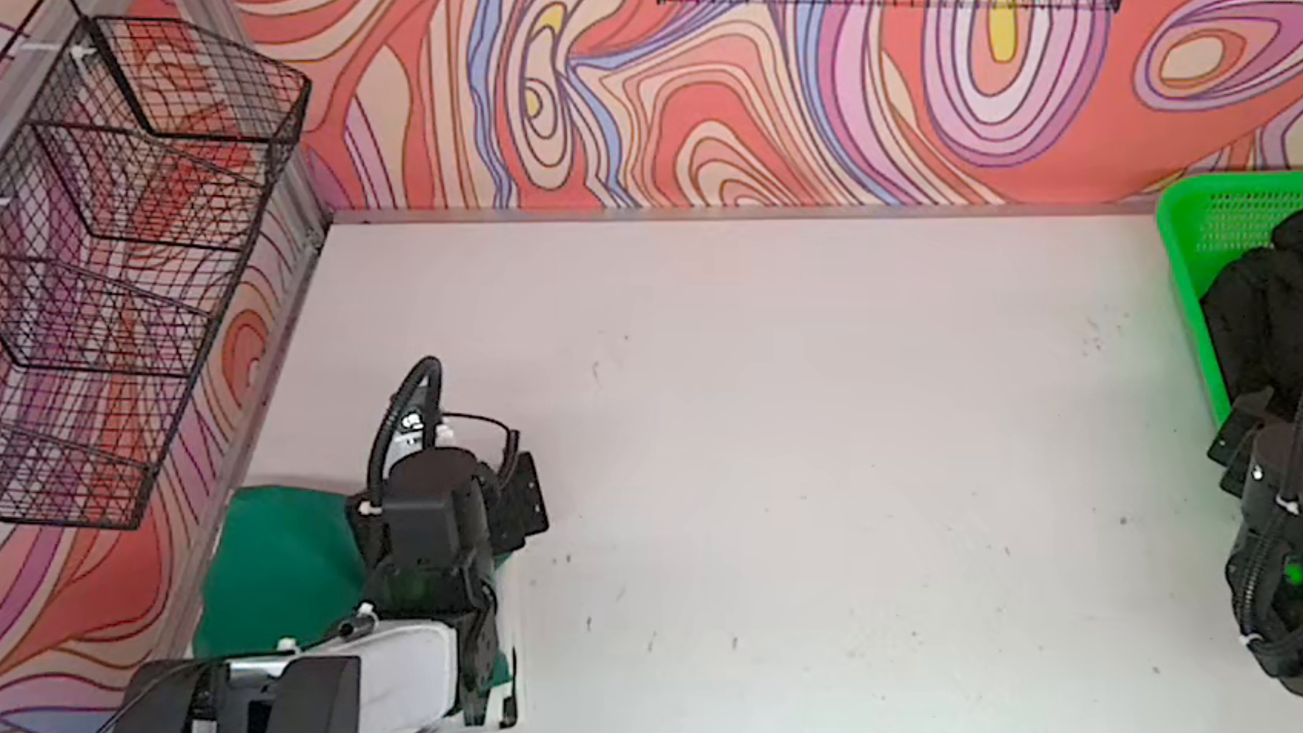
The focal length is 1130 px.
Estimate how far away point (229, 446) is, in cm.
110.3
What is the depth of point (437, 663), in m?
0.65
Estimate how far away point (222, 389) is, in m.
1.09
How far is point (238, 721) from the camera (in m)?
0.50
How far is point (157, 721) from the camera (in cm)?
47.1
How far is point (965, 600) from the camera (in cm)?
94.3
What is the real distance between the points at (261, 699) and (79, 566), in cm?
49.7
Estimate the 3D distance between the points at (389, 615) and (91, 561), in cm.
35.2
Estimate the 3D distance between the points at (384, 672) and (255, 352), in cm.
70.5
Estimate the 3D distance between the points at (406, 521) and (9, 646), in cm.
33.0
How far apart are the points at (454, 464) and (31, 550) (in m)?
0.35
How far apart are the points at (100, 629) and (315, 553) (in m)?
0.21
